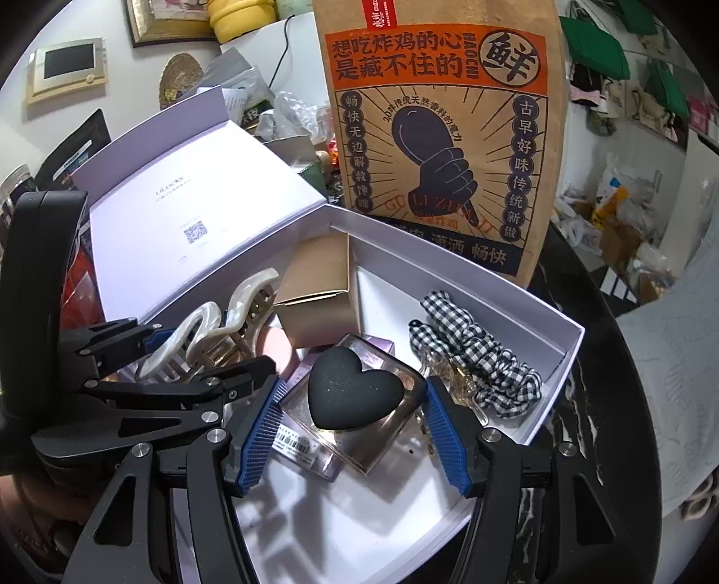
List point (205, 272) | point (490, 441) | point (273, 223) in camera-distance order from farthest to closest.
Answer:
point (273, 223), point (205, 272), point (490, 441)

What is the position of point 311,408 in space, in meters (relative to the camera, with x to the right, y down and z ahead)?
(-0.014, 0.035, 0.089)

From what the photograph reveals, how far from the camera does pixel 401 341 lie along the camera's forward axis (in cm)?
18.4

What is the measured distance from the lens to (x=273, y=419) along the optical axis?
0.099 m

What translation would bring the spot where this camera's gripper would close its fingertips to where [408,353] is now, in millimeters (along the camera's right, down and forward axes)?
(34, -6, 48)

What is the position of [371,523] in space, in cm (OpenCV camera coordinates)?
(0.9, 11.1, 11.0)

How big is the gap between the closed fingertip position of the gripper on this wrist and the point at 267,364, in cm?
5.5

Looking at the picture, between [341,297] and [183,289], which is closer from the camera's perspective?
[341,297]

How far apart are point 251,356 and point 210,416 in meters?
0.069

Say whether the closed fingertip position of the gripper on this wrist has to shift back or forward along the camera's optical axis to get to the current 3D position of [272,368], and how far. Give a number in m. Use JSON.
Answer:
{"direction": "forward", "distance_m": 0.024}

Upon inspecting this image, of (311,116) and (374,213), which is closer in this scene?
(374,213)

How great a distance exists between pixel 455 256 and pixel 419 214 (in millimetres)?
52

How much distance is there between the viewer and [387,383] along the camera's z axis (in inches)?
3.59

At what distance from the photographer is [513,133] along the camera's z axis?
114mm

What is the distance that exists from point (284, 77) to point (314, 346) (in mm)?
922

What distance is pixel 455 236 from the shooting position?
18.2 cm

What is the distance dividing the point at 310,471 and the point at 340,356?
8.5 centimetres

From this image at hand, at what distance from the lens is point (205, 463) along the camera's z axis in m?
0.060

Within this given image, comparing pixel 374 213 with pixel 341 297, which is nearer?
pixel 341 297

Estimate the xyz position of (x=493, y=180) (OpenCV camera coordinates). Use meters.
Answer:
(0.085, -0.077, 0.141)

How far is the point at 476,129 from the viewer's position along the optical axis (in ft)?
0.412

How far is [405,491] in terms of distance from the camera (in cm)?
11.9

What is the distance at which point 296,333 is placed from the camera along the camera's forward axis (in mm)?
161

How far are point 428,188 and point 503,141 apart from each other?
63mm

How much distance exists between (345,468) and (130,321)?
0.564 feet

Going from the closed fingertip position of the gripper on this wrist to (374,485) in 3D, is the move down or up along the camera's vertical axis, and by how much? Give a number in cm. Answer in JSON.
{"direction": "down", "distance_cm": 5.8}

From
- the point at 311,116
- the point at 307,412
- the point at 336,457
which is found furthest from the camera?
the point at 311,116
